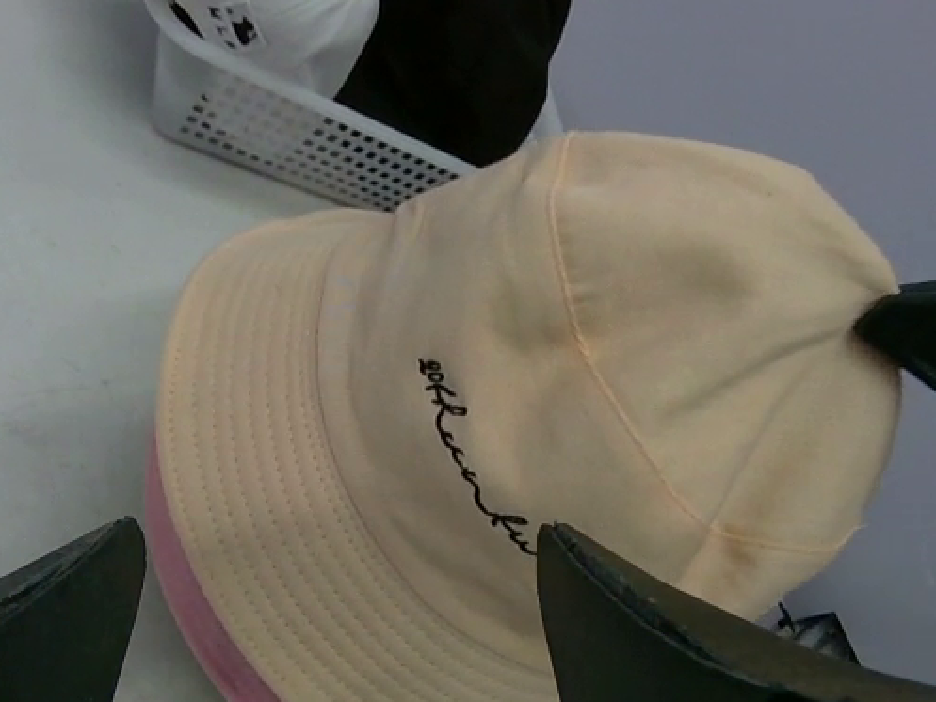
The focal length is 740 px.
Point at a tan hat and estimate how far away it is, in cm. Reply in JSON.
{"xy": [594, 335], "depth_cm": 19.6}
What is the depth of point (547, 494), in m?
0.20
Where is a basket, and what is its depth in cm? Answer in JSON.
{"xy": [217, 106], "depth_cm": 47.2}
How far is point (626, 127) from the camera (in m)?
0.81
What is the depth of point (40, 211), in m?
0.44
